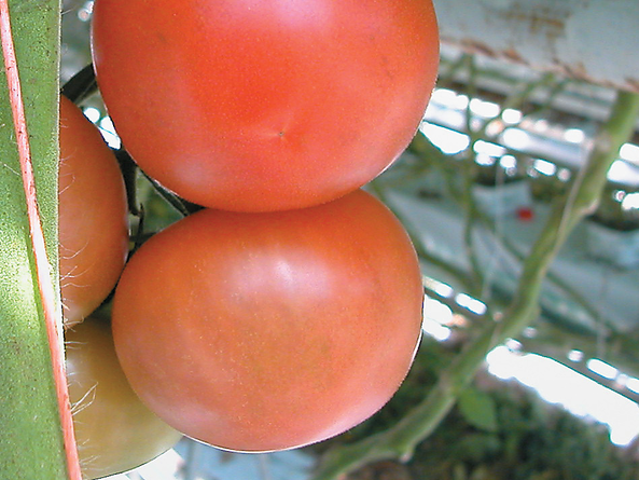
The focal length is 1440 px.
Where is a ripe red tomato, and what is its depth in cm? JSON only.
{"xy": [265, 42], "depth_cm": 30.9}
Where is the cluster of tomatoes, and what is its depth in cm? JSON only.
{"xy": [188, 88], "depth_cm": 30.9}
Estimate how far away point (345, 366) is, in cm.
32.3
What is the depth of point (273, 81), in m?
0.309
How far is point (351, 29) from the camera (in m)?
0.311
